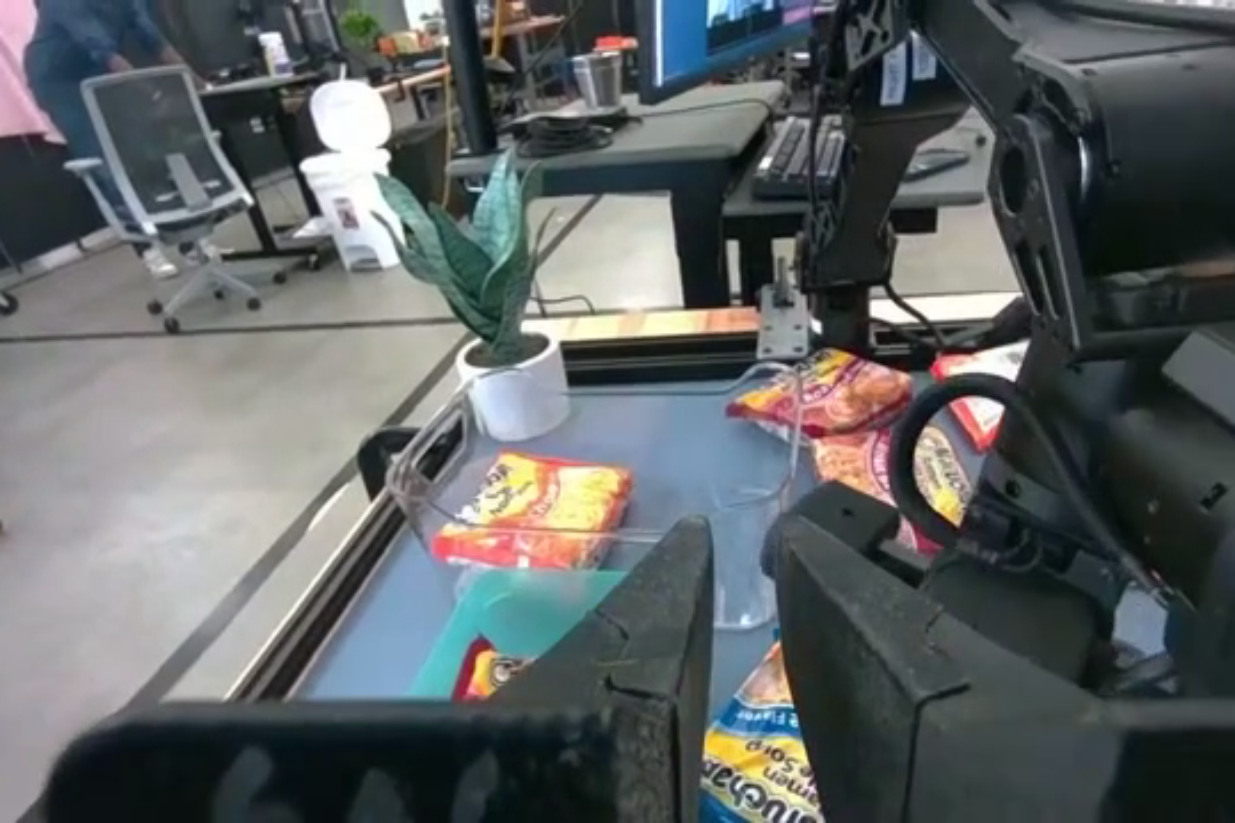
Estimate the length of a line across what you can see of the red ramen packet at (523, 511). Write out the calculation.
True span ≈ 10.7 cm
Edge pixels: (464, 505), (619, 522)
Span in pixels = √((619 - 464)² + (522 - 505)²) = 156 px
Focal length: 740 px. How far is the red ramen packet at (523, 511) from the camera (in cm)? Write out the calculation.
Distance from the camera = focal length · true span / span in pixels = 740 · 10.7 / 156 = 50.8 cm
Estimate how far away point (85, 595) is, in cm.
194.7
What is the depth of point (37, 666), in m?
1.739
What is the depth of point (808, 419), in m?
0.600
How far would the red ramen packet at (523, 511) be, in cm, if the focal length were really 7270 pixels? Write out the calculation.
Distance from the camera = focal length · true span / span in pixels = 7270 · 10.7 / 156 = 498.6 cm
